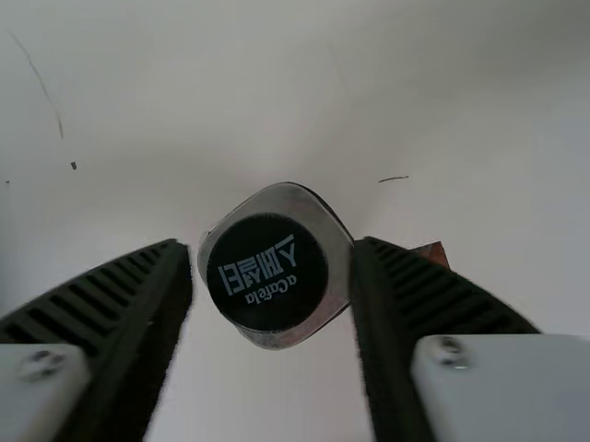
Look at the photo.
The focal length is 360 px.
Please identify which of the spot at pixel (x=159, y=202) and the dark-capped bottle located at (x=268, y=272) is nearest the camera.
The dark-capped bottle located at (x=268, y=272).
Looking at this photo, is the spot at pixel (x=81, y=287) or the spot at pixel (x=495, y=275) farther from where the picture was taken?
The spot at pixel (x=495, y=275).
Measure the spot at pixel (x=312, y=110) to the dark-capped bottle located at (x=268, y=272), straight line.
19.9 cm.
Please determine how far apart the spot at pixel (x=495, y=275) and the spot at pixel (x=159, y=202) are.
26.4 cm.
